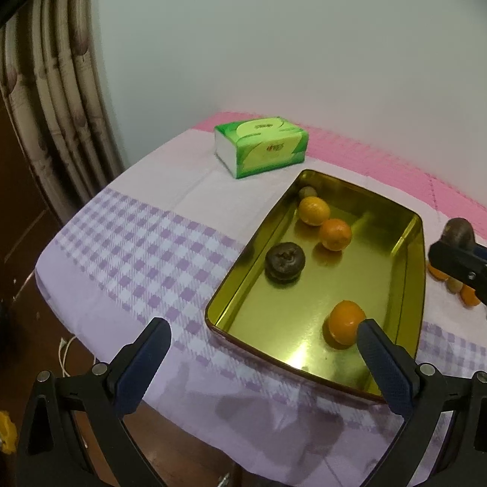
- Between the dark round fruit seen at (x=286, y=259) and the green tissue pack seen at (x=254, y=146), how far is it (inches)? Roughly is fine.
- about 7 inches
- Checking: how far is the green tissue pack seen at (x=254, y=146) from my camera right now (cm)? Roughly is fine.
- about 31 centimetres
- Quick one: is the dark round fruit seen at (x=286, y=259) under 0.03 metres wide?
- no
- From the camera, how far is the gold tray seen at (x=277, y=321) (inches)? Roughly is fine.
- about 8 inches
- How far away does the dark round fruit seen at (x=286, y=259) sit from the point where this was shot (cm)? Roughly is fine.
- about 23 centimetres
